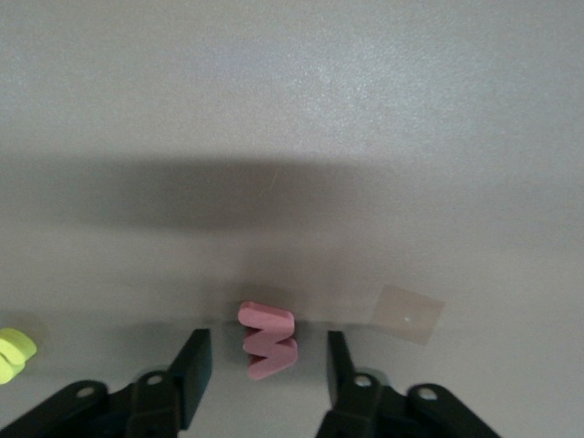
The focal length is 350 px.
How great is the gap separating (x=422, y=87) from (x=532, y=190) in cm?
6.5

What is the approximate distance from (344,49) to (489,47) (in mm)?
57

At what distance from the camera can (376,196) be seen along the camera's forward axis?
0.151m

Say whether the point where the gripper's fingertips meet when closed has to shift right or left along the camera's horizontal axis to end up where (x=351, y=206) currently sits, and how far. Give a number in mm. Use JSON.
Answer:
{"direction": "right", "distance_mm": 35}

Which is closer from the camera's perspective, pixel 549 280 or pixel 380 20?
pixel 380 20

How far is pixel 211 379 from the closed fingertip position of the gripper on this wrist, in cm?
3.5

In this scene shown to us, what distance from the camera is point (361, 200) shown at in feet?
0.497

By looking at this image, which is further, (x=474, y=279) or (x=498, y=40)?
(x=474, y=279)

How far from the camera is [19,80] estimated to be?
5.61 inches

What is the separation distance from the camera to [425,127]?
0.145 meters

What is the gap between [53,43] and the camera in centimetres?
14.0

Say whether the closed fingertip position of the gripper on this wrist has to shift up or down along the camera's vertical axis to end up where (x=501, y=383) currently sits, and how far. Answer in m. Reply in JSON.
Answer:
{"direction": "down", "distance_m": 0.019}

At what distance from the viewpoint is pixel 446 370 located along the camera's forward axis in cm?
16.8

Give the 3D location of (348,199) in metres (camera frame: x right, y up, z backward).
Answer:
(0.023, 0.009, -0.152)

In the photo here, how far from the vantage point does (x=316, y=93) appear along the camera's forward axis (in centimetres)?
14.3

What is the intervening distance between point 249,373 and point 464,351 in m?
0.101

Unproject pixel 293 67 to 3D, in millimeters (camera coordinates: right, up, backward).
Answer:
(0, 61, -141)

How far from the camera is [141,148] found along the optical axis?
148 mm

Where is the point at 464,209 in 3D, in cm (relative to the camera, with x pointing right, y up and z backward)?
(7.3, 0.5, -15.2)

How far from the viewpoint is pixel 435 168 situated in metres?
0.148

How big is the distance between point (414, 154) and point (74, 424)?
14.8 centimetres

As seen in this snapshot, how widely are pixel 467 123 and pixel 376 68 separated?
0.044 m

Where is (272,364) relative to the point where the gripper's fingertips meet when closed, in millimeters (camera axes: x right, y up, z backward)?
(1, -6, 3)

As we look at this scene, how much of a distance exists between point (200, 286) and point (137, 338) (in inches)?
1.62
